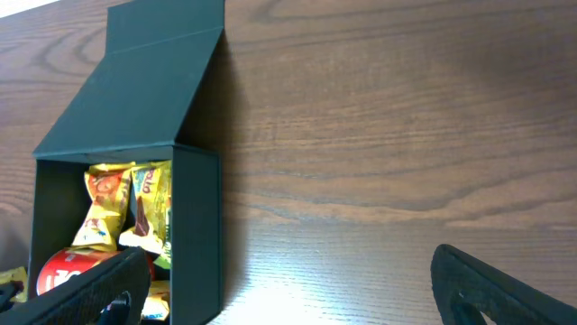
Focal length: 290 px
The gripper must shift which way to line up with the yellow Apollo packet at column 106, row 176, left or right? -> Left
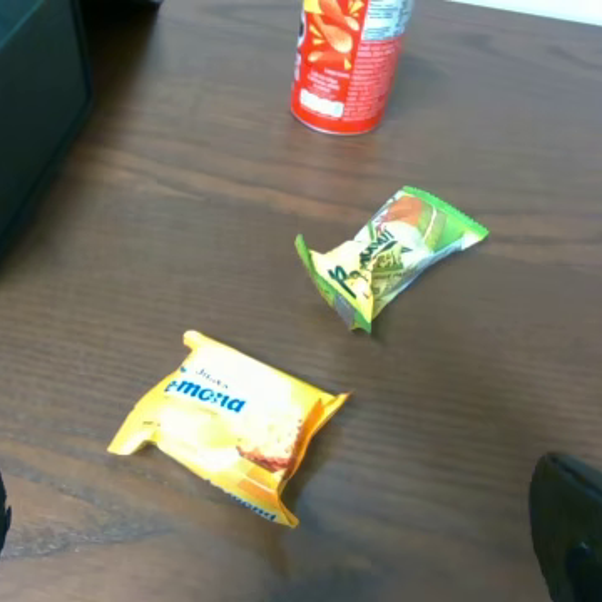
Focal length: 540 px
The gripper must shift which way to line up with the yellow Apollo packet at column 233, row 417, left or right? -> Left
